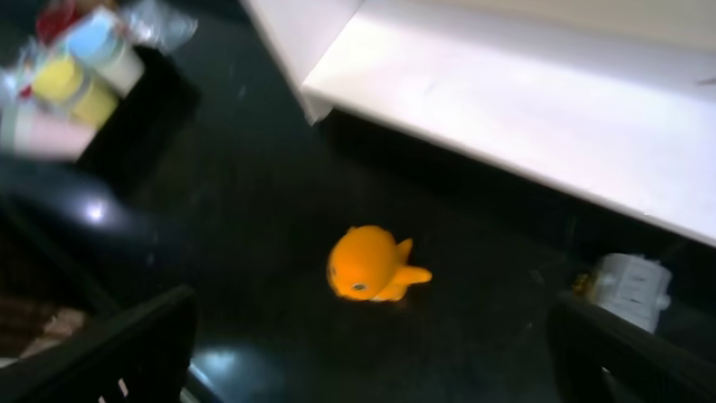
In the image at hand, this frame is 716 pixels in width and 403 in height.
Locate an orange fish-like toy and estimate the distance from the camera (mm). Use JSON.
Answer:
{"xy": [375, 265], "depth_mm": 340}

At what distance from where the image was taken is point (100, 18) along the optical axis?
2.006ft

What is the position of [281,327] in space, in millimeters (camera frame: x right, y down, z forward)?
(-83, 151, 437)

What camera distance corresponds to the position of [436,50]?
1.439 feet

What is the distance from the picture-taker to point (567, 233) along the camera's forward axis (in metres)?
0.41

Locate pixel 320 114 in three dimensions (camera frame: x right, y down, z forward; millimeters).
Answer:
(-45, -134, 556)

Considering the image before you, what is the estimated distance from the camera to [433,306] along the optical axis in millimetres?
411

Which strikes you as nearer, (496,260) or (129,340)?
(129,340)

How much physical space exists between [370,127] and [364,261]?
261mm

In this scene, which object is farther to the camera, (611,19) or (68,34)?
(68,34)

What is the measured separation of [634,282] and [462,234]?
17.1 cm

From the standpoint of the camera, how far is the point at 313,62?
0.47 metres

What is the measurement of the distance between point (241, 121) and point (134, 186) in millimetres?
203

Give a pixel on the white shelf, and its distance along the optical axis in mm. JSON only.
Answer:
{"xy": [505, 91], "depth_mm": 394}

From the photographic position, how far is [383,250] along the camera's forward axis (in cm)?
34.9

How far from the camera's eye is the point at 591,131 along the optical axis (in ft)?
1.16

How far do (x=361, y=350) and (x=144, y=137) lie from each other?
0.52 metres

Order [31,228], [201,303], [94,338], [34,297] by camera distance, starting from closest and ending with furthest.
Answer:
1. [94,338]
2. [201,303]
3. [34,297]
4. [31,228]

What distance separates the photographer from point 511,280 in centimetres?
40.4
